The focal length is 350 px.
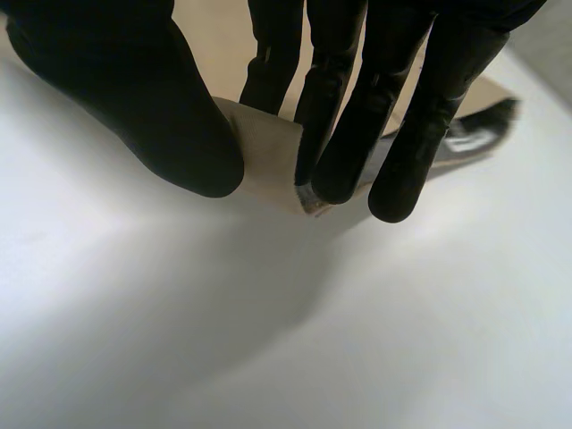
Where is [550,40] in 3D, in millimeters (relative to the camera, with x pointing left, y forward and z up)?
(-430, 560, 274)

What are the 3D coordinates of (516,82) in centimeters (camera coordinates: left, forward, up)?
(-36.5, 54.6, 20.2)

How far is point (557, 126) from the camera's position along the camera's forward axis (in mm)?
512

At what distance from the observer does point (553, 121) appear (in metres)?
0.516

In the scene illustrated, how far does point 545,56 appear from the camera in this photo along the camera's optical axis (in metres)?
0.570

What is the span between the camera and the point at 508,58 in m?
0.586

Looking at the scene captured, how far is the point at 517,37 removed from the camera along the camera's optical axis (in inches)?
23.37

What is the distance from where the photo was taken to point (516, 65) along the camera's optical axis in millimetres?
582

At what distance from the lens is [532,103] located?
523 mm

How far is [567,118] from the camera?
540 millimetres

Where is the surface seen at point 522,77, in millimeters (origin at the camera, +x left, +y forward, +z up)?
(-388, 565, 218)

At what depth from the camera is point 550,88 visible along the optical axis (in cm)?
57.5
